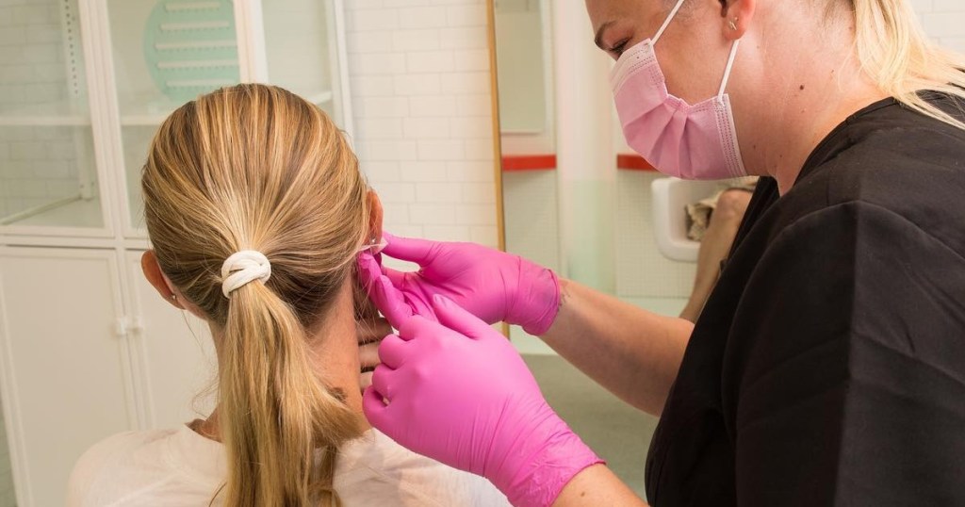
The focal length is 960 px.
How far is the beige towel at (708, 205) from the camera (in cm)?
256.8
